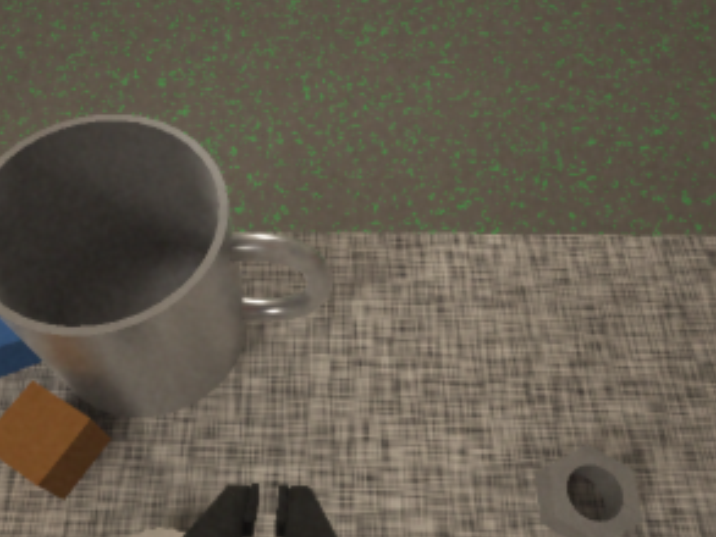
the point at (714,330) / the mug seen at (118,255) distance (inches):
10.9
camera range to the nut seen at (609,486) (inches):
10.0
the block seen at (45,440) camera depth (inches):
8.8
